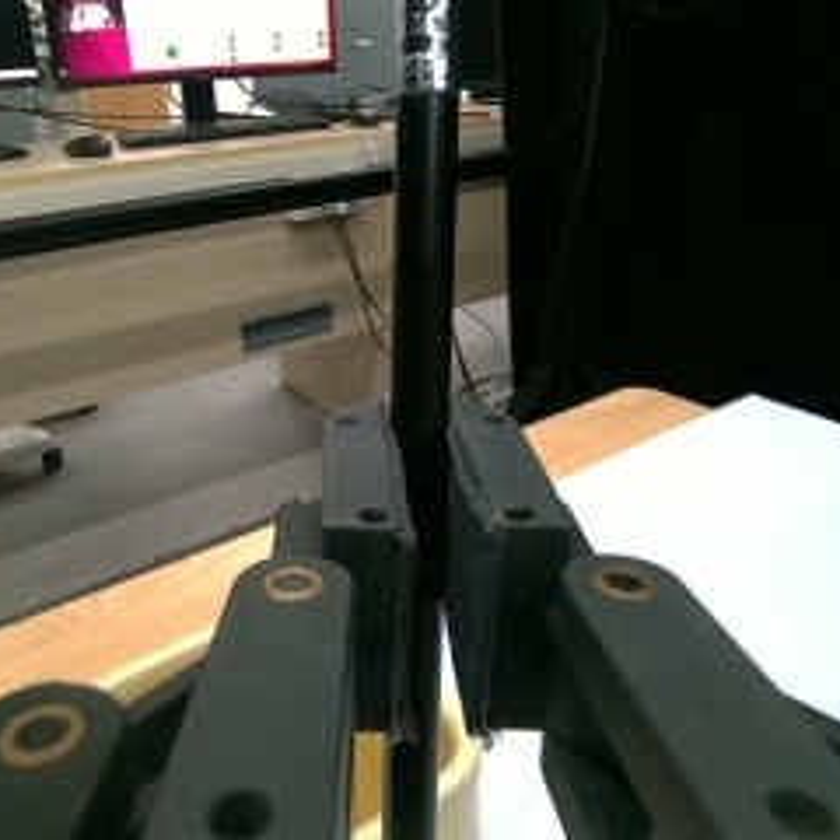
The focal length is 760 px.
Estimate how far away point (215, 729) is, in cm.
5.4
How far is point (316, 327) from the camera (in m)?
1.635
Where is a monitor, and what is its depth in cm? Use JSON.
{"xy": [120, 43], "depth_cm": 156.5}
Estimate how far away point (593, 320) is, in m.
1.497
